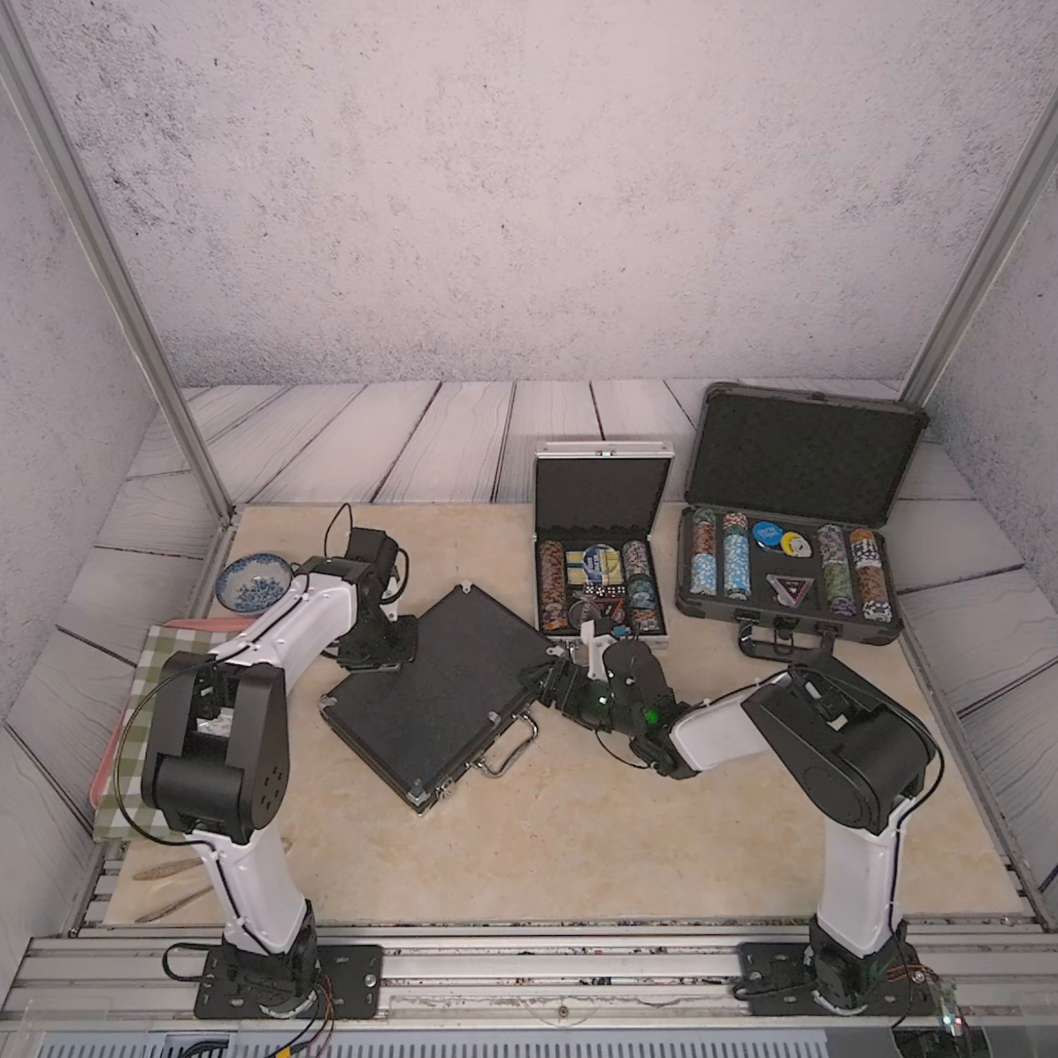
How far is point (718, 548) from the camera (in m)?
1.095
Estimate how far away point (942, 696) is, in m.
1.029
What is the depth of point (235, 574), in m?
1.079
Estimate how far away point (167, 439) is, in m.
1.108
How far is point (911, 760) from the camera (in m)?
0.525
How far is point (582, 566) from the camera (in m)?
1.111
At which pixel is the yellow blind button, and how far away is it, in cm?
(792, 543), 110.3 cm
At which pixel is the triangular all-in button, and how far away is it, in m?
(791, 591), 1.049 m
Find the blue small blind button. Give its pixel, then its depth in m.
(768, 534), 1.109 m
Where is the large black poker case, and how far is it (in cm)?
(790, 520), 112.6 cm
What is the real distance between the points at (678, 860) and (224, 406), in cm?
96.4
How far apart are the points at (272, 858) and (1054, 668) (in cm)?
93.2
